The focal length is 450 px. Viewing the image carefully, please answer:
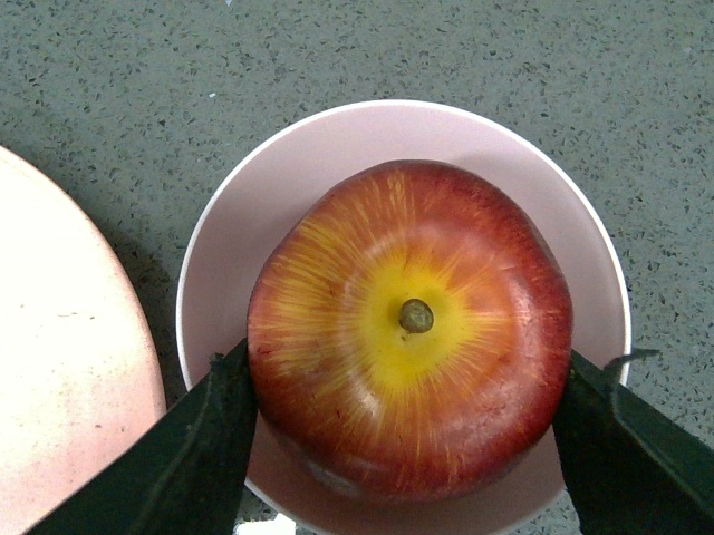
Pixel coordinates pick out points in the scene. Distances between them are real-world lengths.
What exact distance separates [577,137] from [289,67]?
123mm

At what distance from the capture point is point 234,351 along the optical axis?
0.296ft

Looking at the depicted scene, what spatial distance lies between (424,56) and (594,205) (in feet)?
0.309

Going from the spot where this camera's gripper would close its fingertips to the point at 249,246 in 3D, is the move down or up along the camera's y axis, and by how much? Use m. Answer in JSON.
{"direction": "up", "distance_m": 0.026}

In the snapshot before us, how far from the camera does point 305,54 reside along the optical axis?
18.6 centimetres

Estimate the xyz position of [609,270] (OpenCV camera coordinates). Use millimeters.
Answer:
(65, -1, 114)

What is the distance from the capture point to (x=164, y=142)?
6.65 inches

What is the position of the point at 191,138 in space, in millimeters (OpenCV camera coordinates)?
(-64, -52, 171)

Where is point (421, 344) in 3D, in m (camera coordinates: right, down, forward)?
(0.012, 0.013, 0.084)

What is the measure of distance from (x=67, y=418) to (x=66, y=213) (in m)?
0.062

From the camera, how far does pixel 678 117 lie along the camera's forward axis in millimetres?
191

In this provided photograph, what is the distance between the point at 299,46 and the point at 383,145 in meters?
0.086

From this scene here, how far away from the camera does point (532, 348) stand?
0.081m

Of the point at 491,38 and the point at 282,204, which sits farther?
the point at 491,38

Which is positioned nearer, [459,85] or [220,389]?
[220,389]

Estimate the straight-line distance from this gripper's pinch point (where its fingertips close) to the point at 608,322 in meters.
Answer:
0.057

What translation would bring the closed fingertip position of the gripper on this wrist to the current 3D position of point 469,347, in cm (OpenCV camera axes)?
(1.1, -0.5, -1.9)

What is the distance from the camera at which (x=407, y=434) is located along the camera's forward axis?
80mm

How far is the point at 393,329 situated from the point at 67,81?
17.3cm

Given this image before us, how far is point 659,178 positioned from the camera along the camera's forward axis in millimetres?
182

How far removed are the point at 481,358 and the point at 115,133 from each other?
0.159 meters

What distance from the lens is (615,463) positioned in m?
0.074

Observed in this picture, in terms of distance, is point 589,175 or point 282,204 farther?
point 589,175

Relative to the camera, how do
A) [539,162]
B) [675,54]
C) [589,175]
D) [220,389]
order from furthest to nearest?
1. [675,54]
2. [589,175]
3. [539,162]
4. [220,389]

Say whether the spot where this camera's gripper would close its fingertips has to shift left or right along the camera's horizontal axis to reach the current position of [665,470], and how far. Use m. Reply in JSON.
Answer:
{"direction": "right", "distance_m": 0.034}

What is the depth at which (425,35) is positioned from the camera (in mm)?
194

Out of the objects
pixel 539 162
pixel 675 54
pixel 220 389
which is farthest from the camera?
pixel 675 54
